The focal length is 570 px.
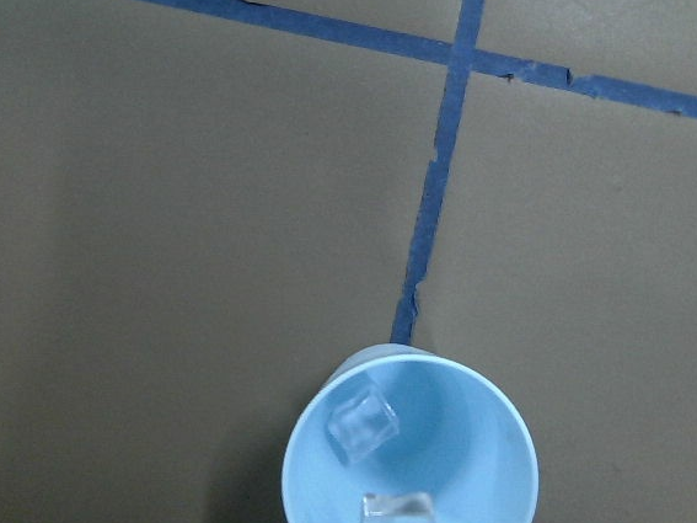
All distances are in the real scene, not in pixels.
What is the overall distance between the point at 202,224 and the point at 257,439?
9.8 centimetres

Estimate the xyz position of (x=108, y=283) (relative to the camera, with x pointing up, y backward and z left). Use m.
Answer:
(-0.010, -0.249, 0.105)

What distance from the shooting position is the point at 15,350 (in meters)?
0.25

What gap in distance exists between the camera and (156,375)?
0.25 m

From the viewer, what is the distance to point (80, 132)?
9.76 inches

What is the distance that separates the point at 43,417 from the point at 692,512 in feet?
0.96

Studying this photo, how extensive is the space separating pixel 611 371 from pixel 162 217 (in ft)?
0.69

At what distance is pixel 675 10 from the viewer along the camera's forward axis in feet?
0.81

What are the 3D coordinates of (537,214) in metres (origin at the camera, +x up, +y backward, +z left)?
(0.021, -0.250, -0.083)

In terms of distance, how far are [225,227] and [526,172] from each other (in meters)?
0.13

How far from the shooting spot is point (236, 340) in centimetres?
25.0

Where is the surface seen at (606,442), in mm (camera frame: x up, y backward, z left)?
(-80, -252, -115)

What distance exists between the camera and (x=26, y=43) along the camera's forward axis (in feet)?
0.81

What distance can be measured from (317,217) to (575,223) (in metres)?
0.11

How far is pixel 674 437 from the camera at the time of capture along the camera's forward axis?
25.2cm

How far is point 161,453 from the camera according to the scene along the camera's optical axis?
251 mm

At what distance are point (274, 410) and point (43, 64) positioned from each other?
18.2cm

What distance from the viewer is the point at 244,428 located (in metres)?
0.25
